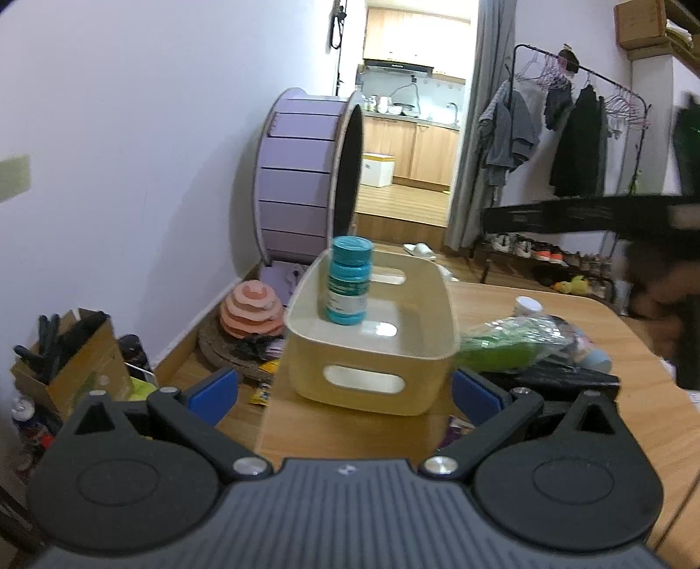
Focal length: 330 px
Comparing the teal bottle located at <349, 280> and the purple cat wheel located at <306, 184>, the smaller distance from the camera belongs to the teal bottle.
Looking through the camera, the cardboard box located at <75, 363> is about 0.381 m away.
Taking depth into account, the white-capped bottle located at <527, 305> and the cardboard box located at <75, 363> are 0.657 m apart.
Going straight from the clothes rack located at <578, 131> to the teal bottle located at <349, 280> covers 1.819 m.
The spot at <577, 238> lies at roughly 1.820 m from the camera.
